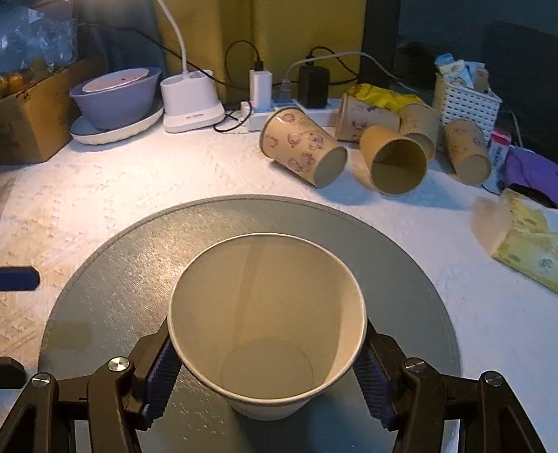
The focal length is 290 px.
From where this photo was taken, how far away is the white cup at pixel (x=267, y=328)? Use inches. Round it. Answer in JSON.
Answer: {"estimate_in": 6}
